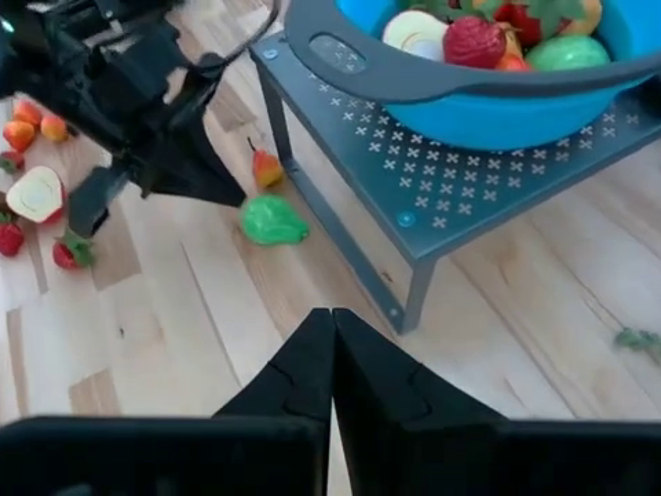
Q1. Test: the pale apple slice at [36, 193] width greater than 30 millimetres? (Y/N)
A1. Y

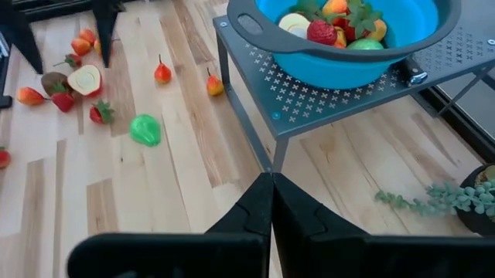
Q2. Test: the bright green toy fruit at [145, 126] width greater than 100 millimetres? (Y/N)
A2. N

